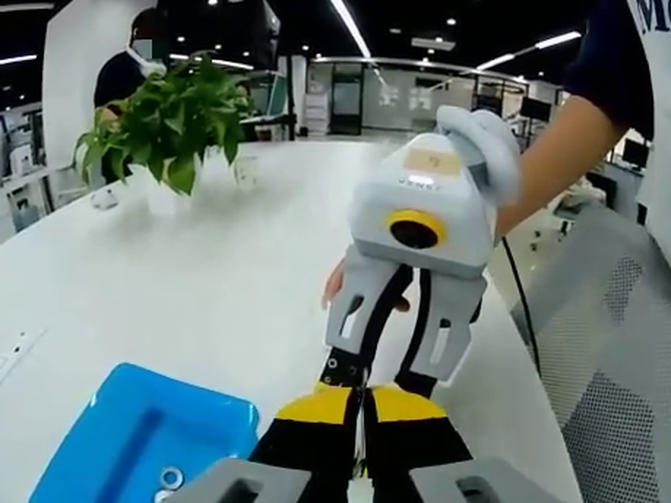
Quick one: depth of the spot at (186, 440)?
about 18.1 centimetres
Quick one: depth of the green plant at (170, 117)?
about 44.3 centimetres
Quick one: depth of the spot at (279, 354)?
about 27.6 centimetres
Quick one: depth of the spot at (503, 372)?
about 24.3 centimetres
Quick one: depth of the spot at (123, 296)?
about 34.3 centimetres
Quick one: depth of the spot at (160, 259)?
about 43.4 centimetres
